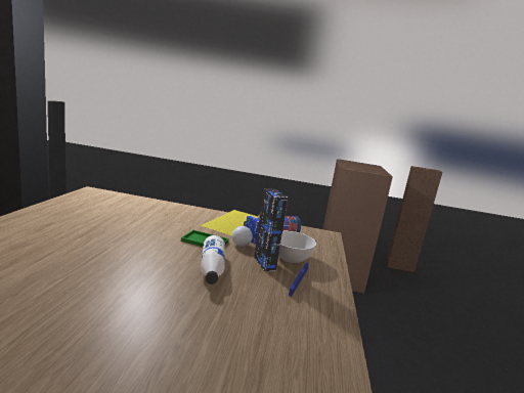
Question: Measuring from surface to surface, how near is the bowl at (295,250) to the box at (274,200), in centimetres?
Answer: 1.4 centimeters

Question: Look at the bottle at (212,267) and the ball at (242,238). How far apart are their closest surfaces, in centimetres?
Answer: 6.8 centimeters

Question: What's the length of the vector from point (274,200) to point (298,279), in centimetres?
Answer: 22.3 centimeters

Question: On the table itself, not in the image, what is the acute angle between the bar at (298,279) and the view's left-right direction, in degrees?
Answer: 69°

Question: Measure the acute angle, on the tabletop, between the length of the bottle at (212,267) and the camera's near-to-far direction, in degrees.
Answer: 8°

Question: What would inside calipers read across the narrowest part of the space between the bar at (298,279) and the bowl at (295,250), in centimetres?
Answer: 1.5 centimeters

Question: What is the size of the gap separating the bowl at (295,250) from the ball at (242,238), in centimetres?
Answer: 6.9 centimeters

